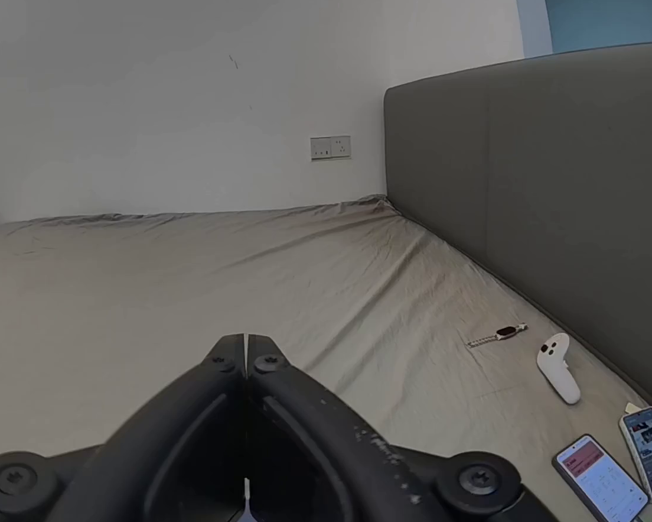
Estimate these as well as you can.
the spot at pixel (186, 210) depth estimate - 138.2 cm.
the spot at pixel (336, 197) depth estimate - 149.6 cm.
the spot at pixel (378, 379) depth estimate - 51.9 cm.
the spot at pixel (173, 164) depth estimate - 128.9 cm.
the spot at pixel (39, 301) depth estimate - 63.2 cm.
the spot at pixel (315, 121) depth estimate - 134.2 cm.
